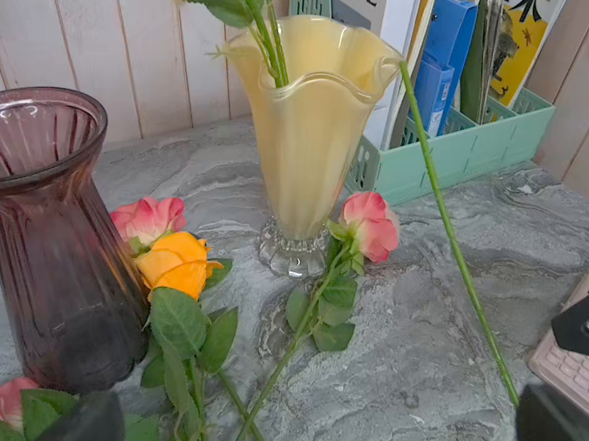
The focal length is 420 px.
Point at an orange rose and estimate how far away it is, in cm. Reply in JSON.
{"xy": [176, 266], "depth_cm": 35.3}
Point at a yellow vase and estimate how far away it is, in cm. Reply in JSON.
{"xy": [310, 117], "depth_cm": 31.3}
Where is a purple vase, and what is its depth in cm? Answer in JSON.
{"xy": [9, 151], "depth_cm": 27.0}
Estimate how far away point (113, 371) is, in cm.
33.2
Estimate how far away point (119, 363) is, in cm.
33.2
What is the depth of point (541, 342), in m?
0.419
